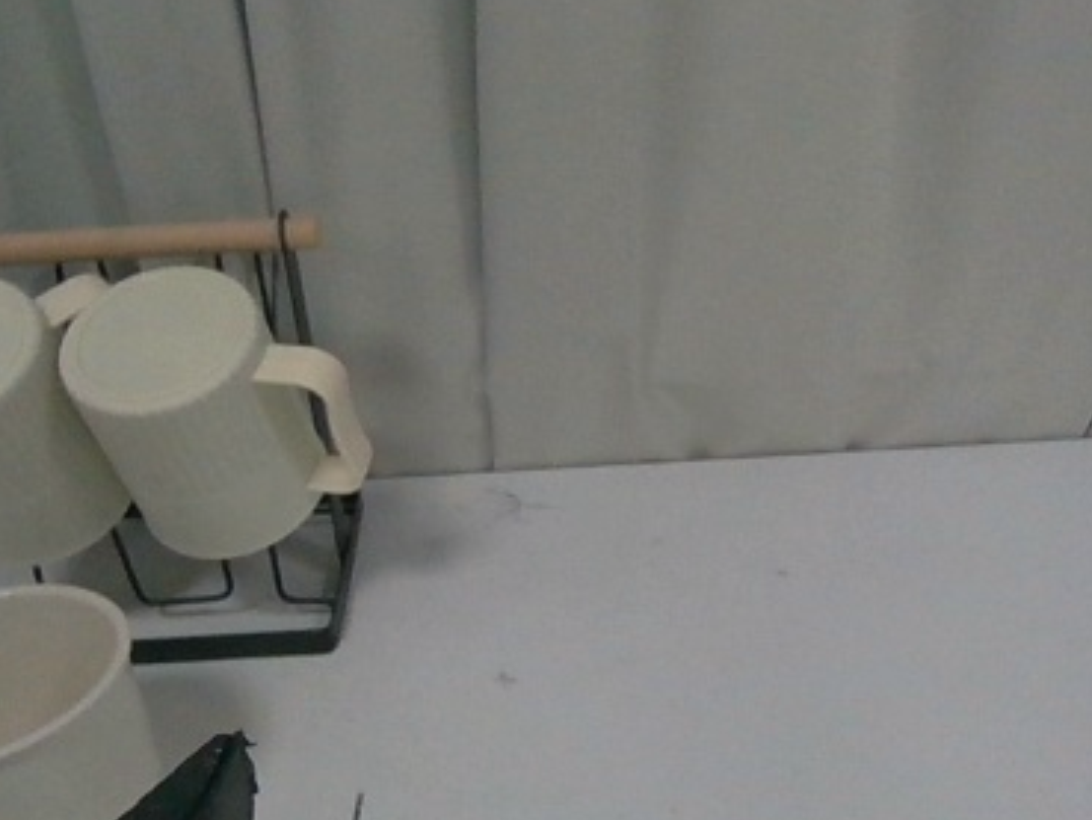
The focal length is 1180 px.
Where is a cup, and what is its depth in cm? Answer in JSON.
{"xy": [196, 404], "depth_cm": 41.7}
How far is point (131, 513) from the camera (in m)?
0.57
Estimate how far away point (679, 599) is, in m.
0.55
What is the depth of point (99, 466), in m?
0.47
